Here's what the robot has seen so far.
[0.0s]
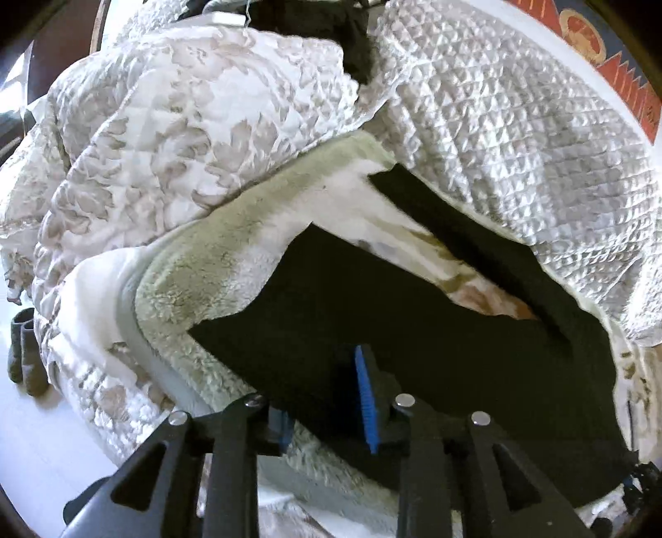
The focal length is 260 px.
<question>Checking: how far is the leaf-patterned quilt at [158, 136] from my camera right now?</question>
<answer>135 millimeters.</answer>
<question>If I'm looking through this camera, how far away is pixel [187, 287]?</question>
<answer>136 millimeters.</answer>
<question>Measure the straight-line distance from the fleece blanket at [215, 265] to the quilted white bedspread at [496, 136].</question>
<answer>532 millimeters.</answer>
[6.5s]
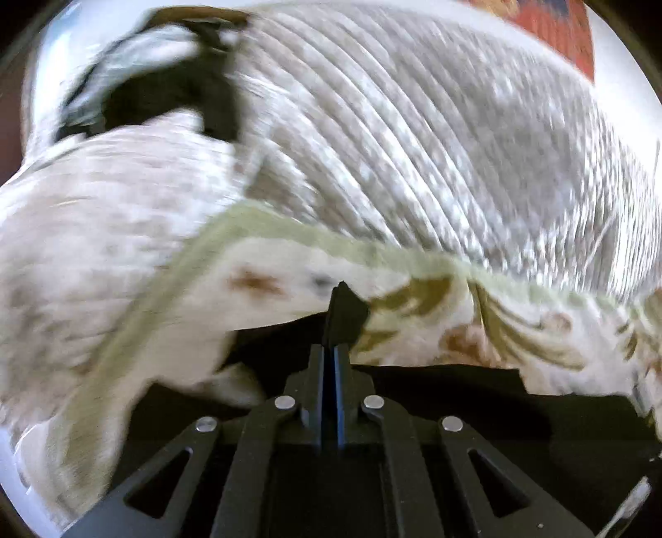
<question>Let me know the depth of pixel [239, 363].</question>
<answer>193 millimeters.</answer>
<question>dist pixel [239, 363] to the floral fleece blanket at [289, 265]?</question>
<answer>153 millimeters.</answer>
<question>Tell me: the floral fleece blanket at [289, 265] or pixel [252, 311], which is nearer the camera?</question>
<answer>Pixel [252, 311].</answer>
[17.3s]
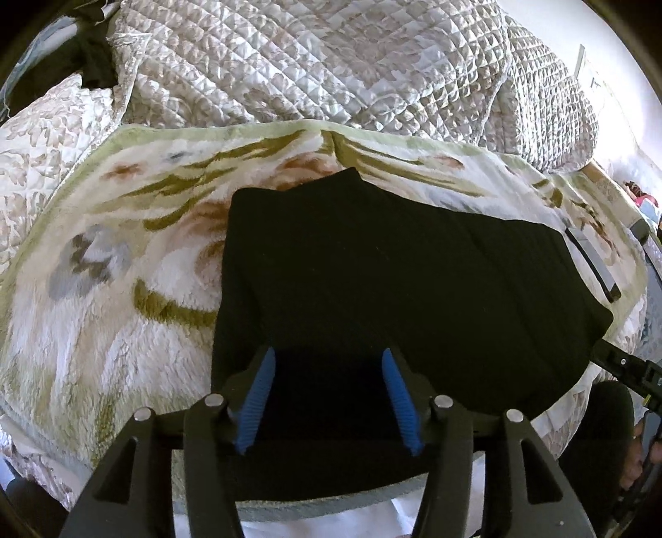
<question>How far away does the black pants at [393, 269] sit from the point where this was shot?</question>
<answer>159 millimeters.</answer>
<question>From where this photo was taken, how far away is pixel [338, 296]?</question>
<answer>142 millimeters.</answer>
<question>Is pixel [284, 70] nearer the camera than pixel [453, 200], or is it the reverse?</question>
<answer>Pixel [453, 200].</answer>
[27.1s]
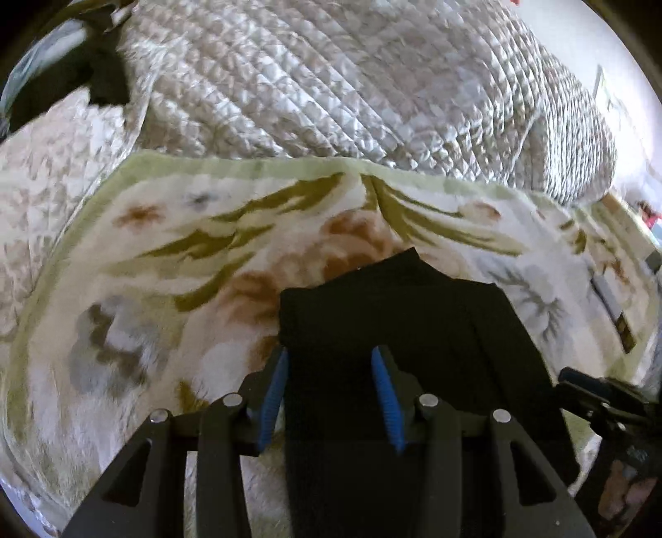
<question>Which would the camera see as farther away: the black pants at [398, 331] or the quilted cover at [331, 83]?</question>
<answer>The quilted cover.</answer>
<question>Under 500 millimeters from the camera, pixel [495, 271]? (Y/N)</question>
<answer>Y.</answer>
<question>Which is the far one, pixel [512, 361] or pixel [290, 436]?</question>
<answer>Pixel [512, 361].</answer>
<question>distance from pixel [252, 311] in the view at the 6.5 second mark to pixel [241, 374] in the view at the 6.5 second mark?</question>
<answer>72 millimeters.</answer>
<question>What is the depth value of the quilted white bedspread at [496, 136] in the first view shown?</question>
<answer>355 millimeters.</answer>
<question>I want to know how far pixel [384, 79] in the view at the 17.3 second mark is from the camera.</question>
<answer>361 millimeters.</answer>
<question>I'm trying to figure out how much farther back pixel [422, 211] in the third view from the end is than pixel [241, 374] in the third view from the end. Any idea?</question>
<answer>205 millimeters.</answer>
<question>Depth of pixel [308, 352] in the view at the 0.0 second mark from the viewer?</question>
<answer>128 millimeters.</answer>
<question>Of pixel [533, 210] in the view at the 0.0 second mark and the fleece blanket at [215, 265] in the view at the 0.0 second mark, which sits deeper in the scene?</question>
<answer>Pixel [533, 210] in the view at the 0.0 second mark.</answer>
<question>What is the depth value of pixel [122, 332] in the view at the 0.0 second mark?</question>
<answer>108 millimeters.</answer>
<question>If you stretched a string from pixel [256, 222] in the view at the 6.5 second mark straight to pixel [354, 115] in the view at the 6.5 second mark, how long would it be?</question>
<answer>235 millimeters.</answer>
